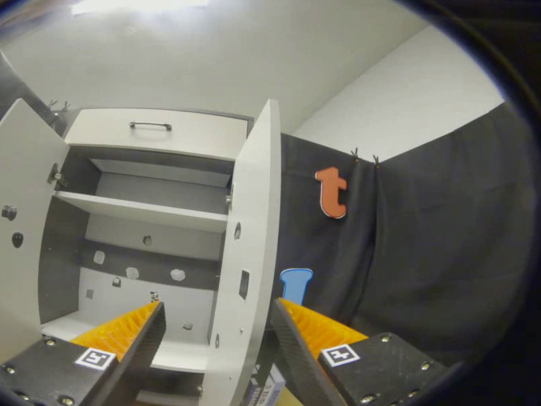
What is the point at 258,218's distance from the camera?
0.274 meters

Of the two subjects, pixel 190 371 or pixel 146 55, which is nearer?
pixel 190 371

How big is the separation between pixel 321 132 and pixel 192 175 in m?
1.596

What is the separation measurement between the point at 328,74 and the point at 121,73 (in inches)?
73.85

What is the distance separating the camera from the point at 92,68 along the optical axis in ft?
3.563

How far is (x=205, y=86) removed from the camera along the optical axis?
1710 millimetres

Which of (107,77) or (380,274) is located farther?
(107,77)

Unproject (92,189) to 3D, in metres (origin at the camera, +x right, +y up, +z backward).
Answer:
(-0.616, 0.064, -0.565)

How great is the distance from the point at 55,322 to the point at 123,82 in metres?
2.236

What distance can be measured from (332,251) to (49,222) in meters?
1.087

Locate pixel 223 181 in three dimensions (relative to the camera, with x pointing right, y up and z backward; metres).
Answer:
(-0.156, 0.084, -0.704)

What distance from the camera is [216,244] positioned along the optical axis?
75.8 centimetres

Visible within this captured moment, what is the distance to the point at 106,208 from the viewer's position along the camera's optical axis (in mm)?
463

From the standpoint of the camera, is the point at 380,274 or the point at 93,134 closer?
the point at 93,134

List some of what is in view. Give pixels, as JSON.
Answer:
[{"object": "cabinet", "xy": [148, 222]}]

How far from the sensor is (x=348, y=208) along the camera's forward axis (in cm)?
103.4

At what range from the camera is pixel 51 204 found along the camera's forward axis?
32.5 centimetres

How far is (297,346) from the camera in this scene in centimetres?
9.1
